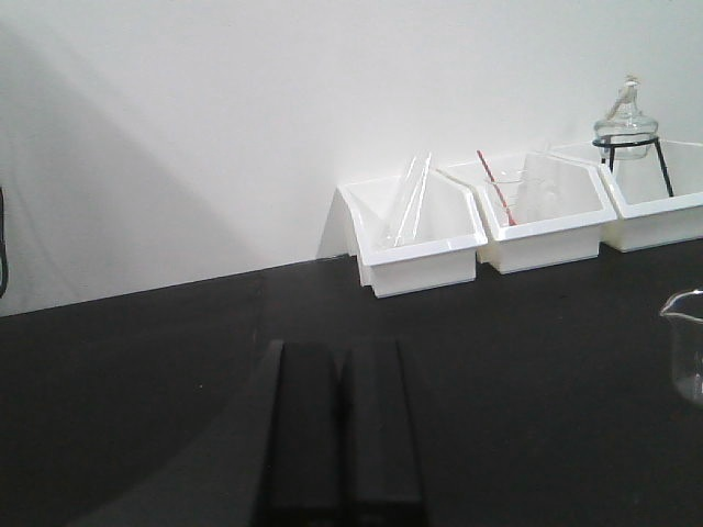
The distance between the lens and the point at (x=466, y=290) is 665 mm.
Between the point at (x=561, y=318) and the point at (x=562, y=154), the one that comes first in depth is the point at (x=561, y=318).
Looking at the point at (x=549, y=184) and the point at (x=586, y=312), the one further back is the point at (x=549, y=184).
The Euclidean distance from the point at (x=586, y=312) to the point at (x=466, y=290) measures 141 mm.
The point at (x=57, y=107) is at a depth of 778 mm.
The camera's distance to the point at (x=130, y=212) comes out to 829 mm.
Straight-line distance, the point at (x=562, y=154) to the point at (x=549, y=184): 75 mm.
